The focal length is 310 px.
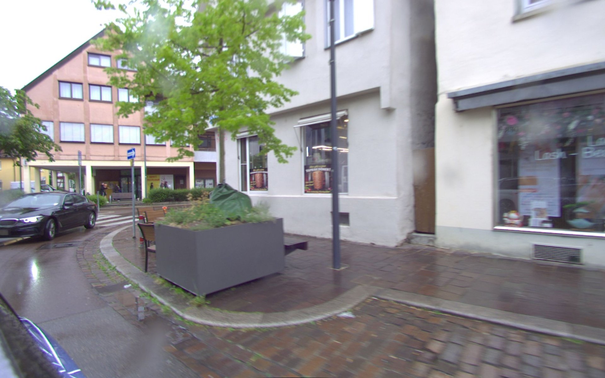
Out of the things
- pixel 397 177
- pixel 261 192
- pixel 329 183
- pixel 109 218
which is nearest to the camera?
pixel 397 177

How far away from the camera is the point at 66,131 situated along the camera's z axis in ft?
81.9

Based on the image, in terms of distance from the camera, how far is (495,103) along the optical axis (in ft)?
18.4

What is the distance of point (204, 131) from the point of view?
223 inches

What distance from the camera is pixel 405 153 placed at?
6782 millimetres

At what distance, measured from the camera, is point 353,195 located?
291 inches

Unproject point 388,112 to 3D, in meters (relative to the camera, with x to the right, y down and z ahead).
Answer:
(1.96, -1.58, 6.78)

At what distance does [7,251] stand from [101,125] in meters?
21.1

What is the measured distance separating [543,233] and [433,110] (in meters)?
3.62

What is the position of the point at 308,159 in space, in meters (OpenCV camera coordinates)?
(0.28, -0.75, 8.61)

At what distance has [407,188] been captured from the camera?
6.79 m

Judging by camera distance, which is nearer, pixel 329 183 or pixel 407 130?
pixel 407 130

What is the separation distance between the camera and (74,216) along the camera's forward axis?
1112cm

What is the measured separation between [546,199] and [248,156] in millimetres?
7710

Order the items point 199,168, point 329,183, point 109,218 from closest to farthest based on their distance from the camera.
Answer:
point 329,183 → point 109,218 → point 199,168

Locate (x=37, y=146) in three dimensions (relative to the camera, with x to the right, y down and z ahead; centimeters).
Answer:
(-1292, -200, 1561)

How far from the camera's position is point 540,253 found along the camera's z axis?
5.18 m

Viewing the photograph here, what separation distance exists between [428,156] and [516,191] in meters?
1.75

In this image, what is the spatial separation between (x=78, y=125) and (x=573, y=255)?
3047cm

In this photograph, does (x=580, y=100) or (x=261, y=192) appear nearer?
(x=580, y=100)

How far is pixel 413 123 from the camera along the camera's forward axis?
695 centimetres

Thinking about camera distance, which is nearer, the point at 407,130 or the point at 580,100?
the point at 580,100

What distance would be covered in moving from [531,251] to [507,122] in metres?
2.19
